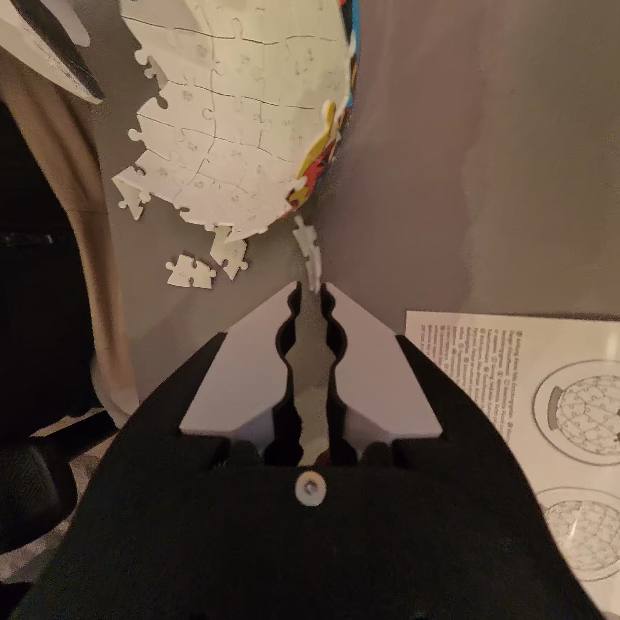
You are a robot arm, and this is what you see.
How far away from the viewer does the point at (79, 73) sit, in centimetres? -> 8.8 cm.
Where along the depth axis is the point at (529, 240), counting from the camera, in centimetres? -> 12.7 cm.
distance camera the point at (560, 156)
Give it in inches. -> 4.7 in.
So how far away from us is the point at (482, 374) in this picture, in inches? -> 5.5 in.
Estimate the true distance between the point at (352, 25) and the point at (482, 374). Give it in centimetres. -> 15.5 cm.
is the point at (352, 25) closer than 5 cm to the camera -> Nope.
